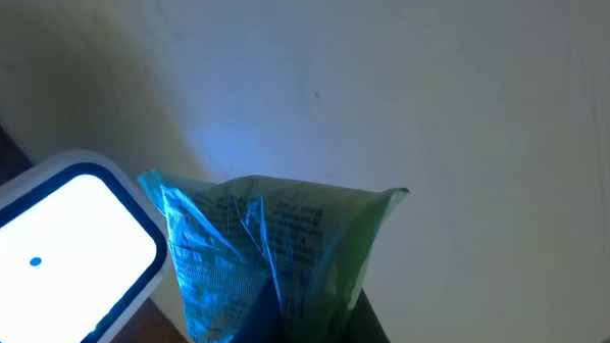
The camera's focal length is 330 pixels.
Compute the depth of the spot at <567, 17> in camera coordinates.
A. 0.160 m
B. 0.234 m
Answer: A
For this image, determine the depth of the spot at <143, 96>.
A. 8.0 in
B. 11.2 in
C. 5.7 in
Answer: A
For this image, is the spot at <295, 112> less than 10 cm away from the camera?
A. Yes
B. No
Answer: B
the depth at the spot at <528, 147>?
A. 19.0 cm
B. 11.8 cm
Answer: A
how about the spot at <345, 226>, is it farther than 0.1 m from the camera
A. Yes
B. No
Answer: B
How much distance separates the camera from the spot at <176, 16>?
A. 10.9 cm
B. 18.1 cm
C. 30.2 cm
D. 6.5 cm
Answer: B
